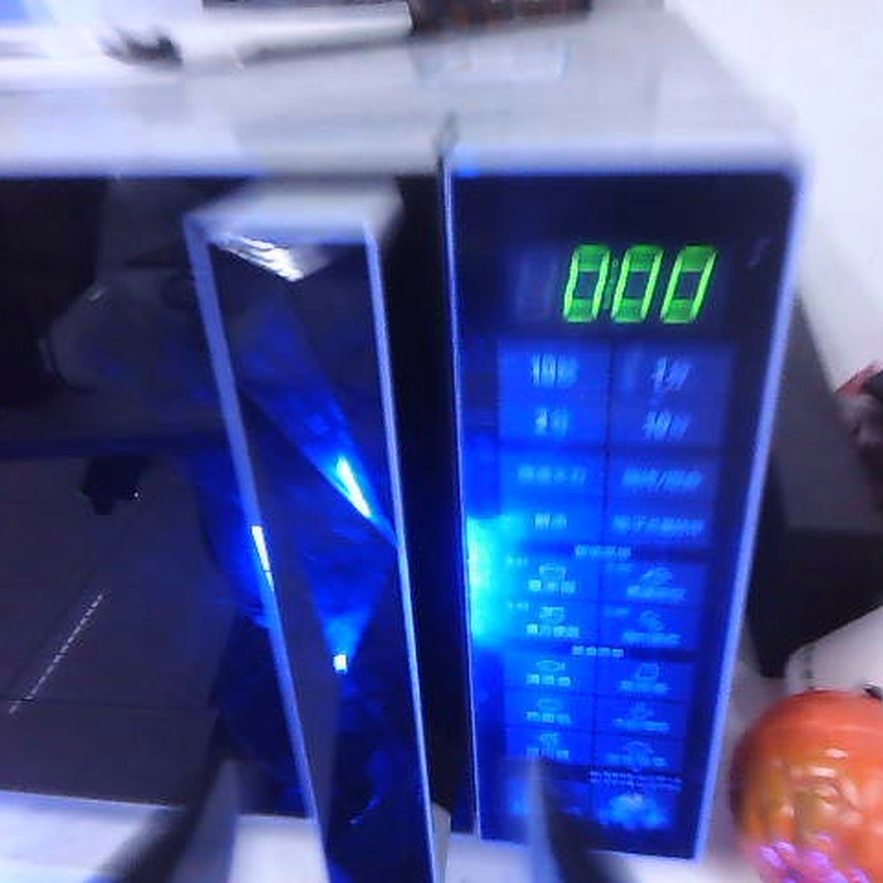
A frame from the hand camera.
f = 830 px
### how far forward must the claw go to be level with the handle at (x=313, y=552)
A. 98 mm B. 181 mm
A. 98 mm

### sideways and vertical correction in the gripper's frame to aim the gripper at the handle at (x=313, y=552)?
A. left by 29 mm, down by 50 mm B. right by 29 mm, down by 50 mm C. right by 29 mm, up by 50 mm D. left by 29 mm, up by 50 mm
A. left by 29 mm, down by 50 mm

